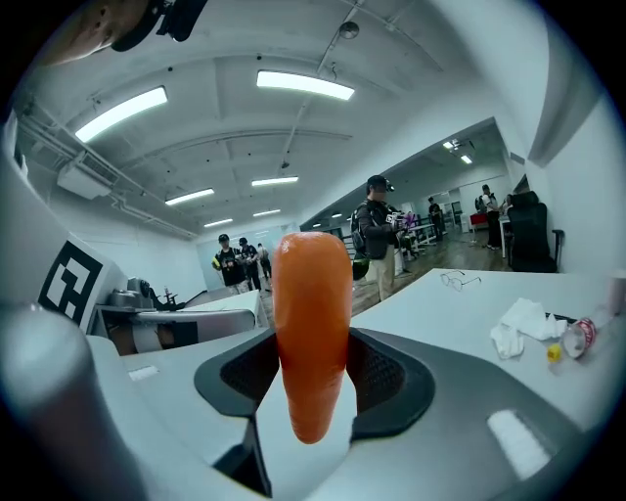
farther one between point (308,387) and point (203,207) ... point (203,207)
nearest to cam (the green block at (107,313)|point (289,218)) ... not in the image
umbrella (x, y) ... umbrella not found
